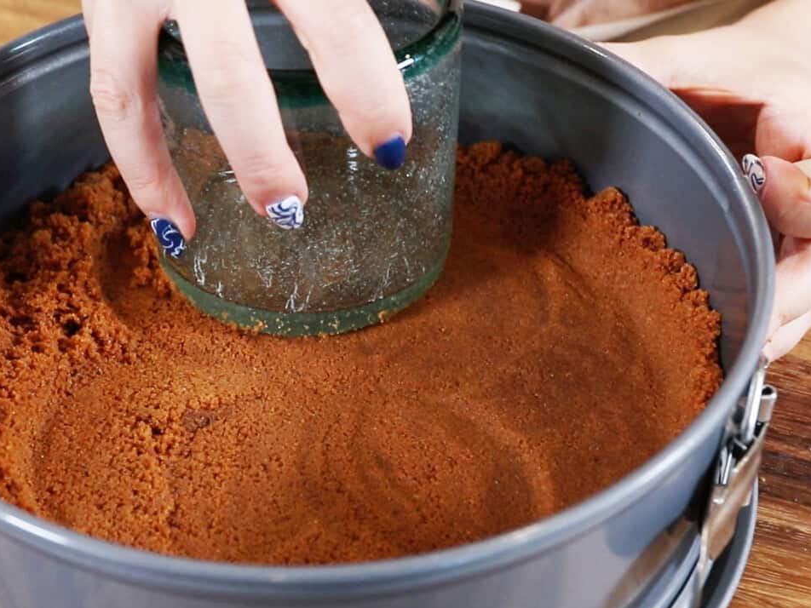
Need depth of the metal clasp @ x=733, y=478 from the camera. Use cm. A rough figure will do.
41 cm

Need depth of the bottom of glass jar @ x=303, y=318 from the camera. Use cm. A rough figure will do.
48 cm

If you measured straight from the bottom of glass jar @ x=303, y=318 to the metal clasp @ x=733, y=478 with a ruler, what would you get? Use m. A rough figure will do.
0.13 m

